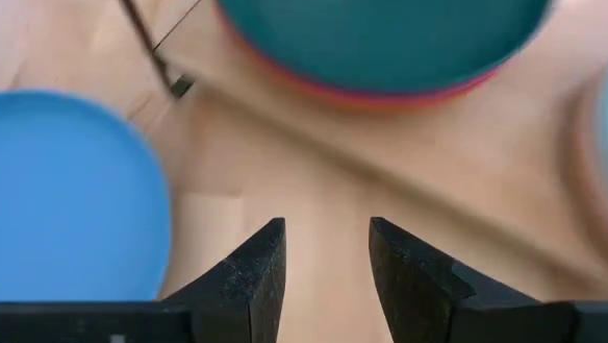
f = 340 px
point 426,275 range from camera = 0.07 m
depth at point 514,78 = 0.23 m
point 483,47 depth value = 0.18 m
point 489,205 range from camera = 0.19 m
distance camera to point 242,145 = 0.24 m
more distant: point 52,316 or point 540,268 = point 540,268
